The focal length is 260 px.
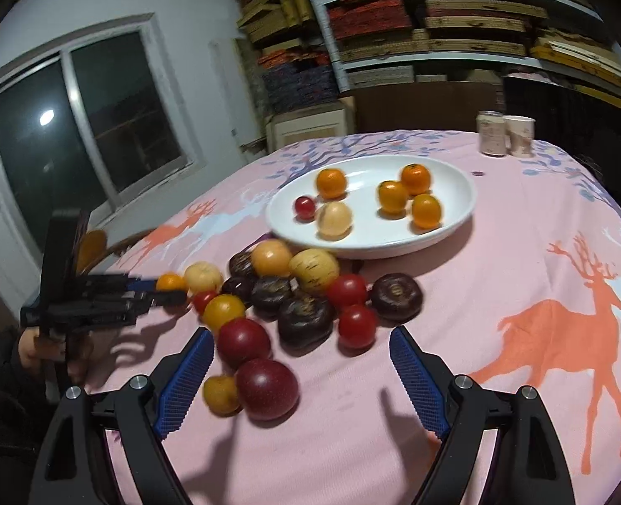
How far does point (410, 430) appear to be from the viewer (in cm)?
10.9

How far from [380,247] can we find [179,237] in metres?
0.35

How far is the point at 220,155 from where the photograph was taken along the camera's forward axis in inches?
59.22

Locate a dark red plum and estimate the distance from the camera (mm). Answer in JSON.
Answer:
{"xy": [267, 388], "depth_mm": 126}

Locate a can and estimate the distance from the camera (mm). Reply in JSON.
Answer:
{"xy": [491, 133], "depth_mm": 380}

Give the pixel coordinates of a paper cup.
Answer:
(520, 135)

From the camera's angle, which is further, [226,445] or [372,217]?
[372,217]

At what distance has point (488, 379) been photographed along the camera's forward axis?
115mm

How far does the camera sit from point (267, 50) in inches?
56.23

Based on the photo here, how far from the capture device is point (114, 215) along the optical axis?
3.456 feet

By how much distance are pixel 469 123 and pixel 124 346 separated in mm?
1523

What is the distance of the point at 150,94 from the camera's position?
3.568ft

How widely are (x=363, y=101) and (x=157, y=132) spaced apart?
1.22m

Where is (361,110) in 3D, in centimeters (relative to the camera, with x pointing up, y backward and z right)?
(82.3, -131.3, 30.2)

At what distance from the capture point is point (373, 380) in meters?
0.14

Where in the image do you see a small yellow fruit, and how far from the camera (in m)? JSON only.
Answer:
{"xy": [221, 394], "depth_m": 0.137}

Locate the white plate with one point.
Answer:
(460,210)

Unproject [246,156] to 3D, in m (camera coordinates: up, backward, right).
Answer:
(0.670, -1.661, -0.438)

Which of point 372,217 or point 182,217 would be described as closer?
point 372,217

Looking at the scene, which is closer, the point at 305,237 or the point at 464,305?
the point at 464,305

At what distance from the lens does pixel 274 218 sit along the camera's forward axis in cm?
30.1

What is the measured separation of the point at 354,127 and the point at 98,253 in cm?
144.1
